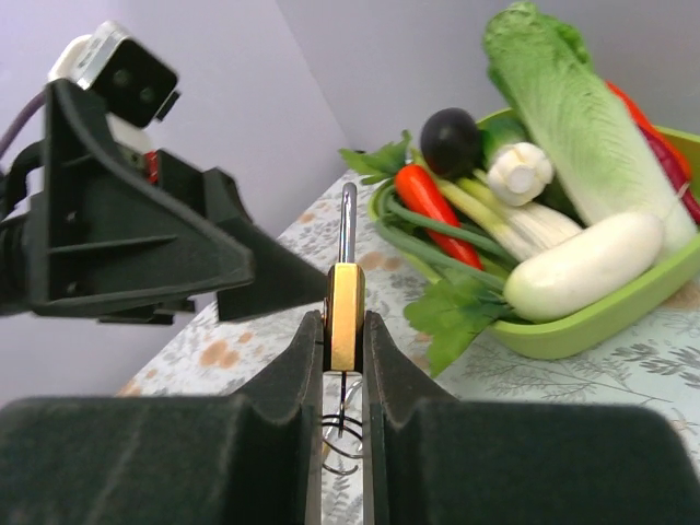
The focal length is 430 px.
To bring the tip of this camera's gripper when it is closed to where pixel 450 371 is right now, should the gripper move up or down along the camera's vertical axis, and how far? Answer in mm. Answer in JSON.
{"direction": "down", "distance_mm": 85}

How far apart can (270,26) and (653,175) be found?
2.175 ft

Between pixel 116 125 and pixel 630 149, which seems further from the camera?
pixel 630 149

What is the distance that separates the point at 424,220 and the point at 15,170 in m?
0.380

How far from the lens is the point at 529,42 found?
0.400 meters

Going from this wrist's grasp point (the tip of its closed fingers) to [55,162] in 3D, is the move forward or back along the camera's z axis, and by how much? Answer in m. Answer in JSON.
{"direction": "forward", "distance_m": 0.023}

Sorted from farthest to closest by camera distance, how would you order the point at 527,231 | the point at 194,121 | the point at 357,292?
the point at 194,121 → the point at 527,231 → the point at 357,292

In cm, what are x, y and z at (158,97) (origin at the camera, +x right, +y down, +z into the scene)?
(-11.3, -10.0, 25.1)

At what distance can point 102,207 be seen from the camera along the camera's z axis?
0.178m

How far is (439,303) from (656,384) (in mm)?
182

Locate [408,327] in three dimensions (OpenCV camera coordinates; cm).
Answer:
(6.7, 7.0, 49.8)

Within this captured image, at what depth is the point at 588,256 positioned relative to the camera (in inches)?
12.55

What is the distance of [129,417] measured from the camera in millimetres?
33

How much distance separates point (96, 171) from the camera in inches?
7.07

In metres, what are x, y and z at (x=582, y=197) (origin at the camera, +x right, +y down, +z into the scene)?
(0.210, -0.063, 0.387)

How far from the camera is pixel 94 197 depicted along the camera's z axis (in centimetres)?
18.1

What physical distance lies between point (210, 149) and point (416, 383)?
73.2 cm

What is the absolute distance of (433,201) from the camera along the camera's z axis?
516 millimetres

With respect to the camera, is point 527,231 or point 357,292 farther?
point 527,231

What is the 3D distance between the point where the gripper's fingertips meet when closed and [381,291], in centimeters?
41.5

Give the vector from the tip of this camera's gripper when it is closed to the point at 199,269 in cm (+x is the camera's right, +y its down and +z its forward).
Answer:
(-5.5, -1.8, 1.2)

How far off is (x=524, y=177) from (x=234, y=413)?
410 millimetres

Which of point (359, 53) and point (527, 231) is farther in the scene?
point (359, 53)

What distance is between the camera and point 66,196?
0.173 meters

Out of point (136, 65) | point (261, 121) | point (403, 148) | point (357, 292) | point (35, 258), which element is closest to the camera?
point (357, 292)

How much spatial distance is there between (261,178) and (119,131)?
58.1 centimetres

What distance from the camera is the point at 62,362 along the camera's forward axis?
65.5 cm
